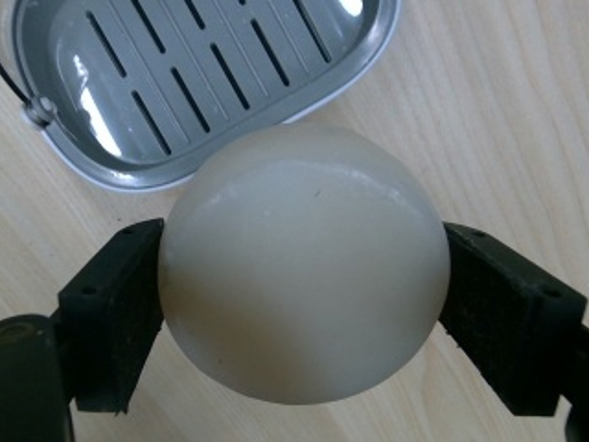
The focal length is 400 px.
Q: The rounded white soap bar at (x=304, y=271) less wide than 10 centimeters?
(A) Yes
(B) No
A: (A) Yes
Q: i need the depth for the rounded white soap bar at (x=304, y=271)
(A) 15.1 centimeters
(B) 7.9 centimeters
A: (B) 7.9 centimeters
